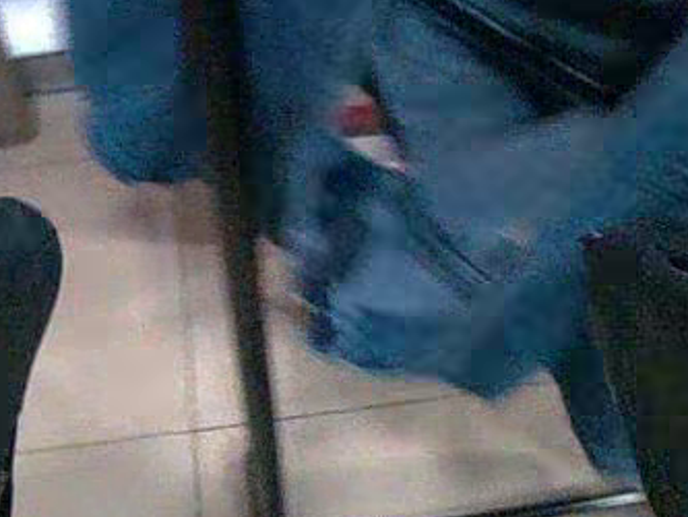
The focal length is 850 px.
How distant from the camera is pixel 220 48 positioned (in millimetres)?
353

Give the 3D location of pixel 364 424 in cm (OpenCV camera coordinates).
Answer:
(2.2, 18.6, 98.0)

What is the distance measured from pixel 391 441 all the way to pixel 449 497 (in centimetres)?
8.6

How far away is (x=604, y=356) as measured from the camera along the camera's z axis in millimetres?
104

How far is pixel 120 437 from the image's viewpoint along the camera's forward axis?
3.114 ft

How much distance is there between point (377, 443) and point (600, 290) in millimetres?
888

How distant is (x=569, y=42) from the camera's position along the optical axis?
334 mm

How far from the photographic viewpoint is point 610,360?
0.10 metres

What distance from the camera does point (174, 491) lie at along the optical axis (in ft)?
3.01

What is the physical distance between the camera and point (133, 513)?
2.941 ft

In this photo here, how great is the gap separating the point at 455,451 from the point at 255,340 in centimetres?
51.0

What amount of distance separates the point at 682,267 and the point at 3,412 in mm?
69

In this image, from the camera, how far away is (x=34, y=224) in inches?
3.54

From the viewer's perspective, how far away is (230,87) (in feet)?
1.21

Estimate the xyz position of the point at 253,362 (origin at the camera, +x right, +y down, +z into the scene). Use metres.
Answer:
(-0.057, 0.064, 0.528)

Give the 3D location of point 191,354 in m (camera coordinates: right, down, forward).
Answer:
(-0.186, 0.116, 1.028)

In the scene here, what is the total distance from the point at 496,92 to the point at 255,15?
107mm

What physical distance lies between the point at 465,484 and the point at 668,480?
877mm

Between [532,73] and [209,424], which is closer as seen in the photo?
[532,73]
